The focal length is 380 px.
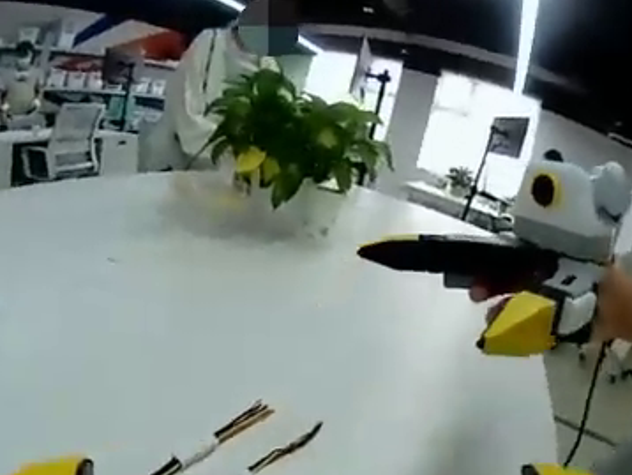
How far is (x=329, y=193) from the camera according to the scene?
711mm

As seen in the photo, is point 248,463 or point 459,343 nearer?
point 248,463

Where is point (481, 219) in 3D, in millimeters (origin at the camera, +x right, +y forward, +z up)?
(1414, 2991, 188)

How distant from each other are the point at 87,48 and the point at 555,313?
20.399ft

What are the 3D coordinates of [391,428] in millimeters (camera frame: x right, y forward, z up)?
(65, 283, -161)

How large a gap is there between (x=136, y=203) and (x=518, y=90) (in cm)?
561.9

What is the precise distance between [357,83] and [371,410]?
206.6 centimetres

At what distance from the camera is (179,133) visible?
1.31 m

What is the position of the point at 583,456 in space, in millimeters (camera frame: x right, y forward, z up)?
(1406, 1295, -1054)

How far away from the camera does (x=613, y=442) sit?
1408mm

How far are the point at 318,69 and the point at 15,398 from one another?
6490mm

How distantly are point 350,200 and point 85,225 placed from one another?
1008 millimetres

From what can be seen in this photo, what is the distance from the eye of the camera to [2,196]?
64.9 cm

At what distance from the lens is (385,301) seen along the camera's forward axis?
554 millimetres

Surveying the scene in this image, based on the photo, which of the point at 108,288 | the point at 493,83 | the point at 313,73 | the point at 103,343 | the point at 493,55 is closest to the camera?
the point at 103,343

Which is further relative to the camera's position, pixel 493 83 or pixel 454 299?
pixel 493 83

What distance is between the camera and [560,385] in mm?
1930

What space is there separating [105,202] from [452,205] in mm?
3010

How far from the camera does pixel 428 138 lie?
534.4cm

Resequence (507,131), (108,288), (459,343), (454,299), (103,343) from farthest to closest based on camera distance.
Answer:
(507,131) → (454,299) → (459,343) → (108,288) → (103,343)

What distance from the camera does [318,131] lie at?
66.5 centimetres

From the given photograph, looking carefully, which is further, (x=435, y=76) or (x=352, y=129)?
(x=435, y=76)

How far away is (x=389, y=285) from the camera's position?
623 millimetres
